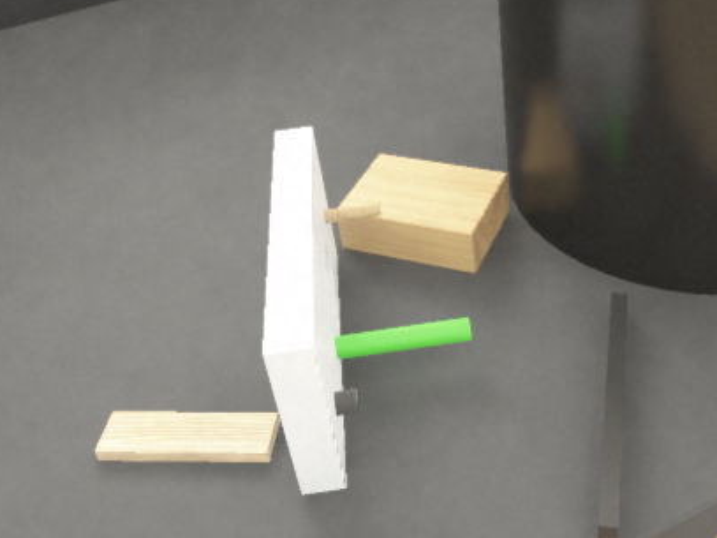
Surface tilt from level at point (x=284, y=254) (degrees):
0°
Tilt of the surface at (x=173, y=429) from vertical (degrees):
90°
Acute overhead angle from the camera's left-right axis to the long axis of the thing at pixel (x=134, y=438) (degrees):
8°
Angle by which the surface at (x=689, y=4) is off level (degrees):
90°
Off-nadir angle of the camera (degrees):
51°
